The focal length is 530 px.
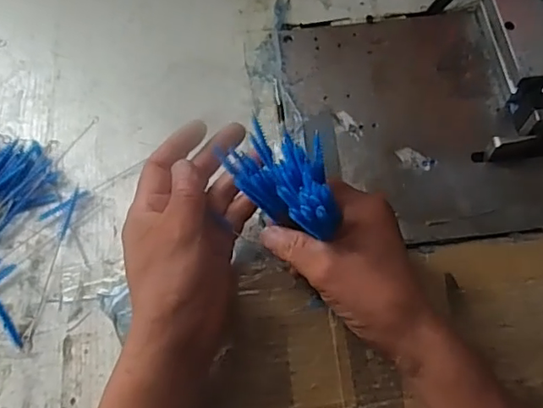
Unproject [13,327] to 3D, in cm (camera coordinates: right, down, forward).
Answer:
(-19.2, 9.0, 43.3)

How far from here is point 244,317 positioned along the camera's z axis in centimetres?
41.7

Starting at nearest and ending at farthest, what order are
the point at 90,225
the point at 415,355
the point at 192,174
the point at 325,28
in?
the point at 415,355, the point at 192,174, the point at 90,225, the point at 325,28

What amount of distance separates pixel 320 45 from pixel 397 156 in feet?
0.448

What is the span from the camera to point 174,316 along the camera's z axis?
34.5cm

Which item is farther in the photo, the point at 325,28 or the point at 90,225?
the point at 325,28

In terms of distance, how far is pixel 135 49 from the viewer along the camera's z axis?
53.1 centimetres

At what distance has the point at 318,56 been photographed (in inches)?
19.54

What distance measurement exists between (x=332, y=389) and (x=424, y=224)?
144 mm

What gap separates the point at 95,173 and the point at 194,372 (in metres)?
0.210

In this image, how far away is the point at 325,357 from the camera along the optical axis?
0.403 meters

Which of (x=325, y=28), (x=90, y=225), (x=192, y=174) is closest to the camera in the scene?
(x=192, y=174)

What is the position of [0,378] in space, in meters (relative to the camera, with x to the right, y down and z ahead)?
(-0.195, 0.124, 0.421)

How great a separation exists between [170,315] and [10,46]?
0.354 m

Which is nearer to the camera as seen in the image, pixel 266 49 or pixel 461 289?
pixel 461 289

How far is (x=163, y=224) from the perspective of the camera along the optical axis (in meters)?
0.362

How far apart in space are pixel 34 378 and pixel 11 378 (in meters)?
0.016

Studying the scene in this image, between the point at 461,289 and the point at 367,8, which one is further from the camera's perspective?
the point at 367,8

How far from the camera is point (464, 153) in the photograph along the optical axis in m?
0.447

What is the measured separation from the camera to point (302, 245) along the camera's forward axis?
358mm

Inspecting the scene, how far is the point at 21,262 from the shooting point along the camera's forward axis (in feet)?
1.478

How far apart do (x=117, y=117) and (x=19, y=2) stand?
0.611 ft

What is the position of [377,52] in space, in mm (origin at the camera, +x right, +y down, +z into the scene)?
(102, -146, 493)
